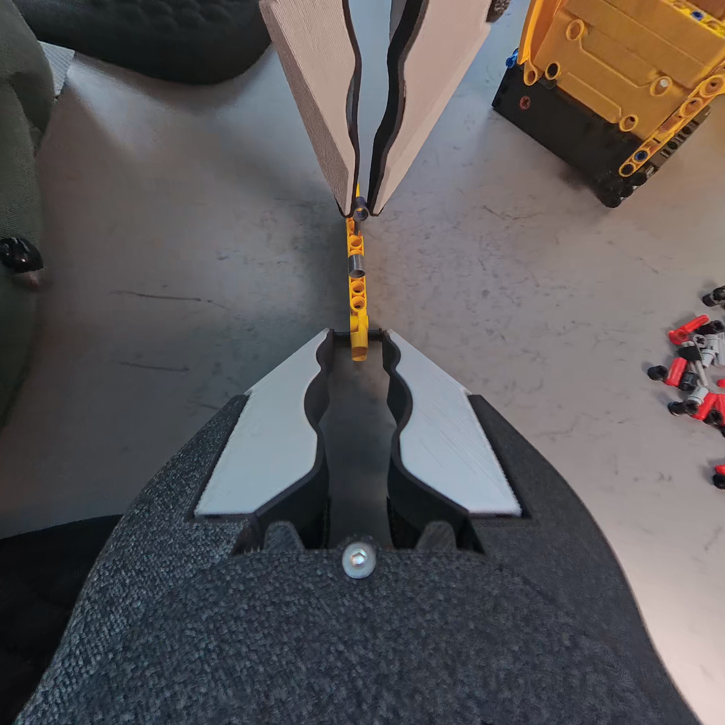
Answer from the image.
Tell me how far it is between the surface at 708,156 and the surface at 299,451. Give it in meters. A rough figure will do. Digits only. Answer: 0.31
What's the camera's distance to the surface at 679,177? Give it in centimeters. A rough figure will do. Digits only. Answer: 19
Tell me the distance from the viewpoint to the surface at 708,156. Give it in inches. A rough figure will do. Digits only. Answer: 8
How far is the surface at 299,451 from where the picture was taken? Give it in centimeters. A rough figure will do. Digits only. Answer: 8
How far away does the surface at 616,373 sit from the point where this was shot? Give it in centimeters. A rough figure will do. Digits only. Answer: 16
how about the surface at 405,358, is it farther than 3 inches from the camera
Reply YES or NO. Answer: YES
